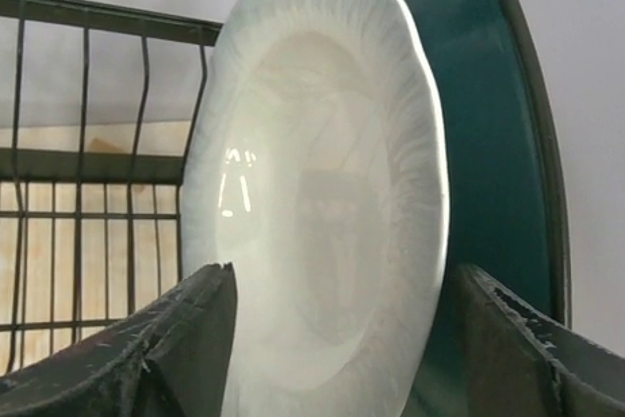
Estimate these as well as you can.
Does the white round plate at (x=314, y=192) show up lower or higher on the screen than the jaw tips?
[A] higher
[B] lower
A
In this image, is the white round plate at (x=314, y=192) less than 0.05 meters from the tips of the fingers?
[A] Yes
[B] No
B
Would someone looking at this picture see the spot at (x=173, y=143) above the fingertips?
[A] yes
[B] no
A
